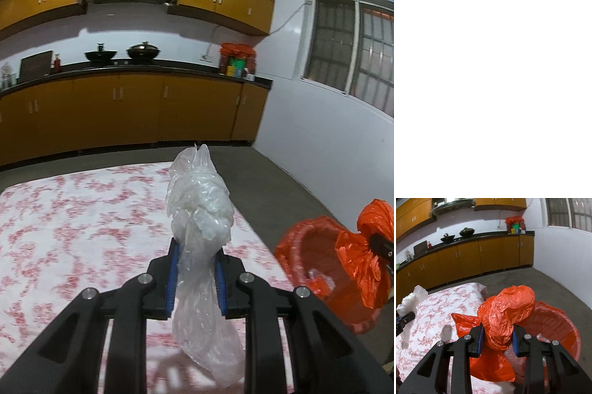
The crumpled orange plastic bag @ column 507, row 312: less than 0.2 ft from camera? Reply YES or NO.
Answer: NO
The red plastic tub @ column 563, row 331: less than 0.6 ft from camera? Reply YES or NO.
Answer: NO
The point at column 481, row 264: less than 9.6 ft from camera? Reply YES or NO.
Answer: YES
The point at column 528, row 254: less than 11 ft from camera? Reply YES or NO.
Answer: YES
